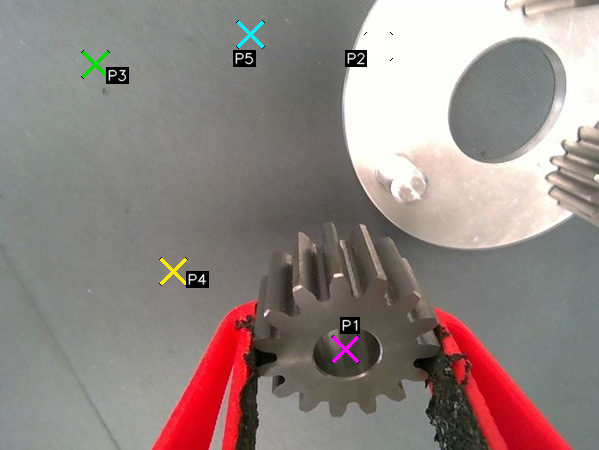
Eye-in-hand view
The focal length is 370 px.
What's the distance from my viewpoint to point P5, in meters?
The distance from the camera to point P5 is 0.144 m.

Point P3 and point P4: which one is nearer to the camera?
In the comparison between point P3 and point P4, the closer to the camera is point P3.

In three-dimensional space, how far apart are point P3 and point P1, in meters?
Point P3 and point P1 sit about 0.145 m from each other.

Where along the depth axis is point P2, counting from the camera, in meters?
Relative to the camera, point P2 sits at a depth of 0.142 m.

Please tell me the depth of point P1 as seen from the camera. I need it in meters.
From the lens, point P1 is about 0.088 m away.

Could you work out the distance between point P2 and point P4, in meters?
Point P2 and point P4 are 0.142 m apart.

